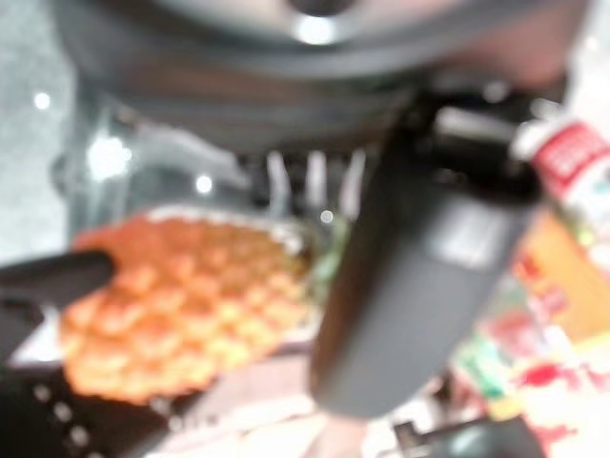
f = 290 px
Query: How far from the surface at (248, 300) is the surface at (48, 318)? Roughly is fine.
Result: 7 centimetres.
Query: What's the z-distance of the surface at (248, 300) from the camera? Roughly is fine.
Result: 14 centimetres.
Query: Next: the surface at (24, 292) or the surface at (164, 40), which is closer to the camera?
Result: The surface at (164, 40).
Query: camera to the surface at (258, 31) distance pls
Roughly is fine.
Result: 4 centimetres.
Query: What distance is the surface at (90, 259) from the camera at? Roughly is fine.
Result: 11 centimetres.
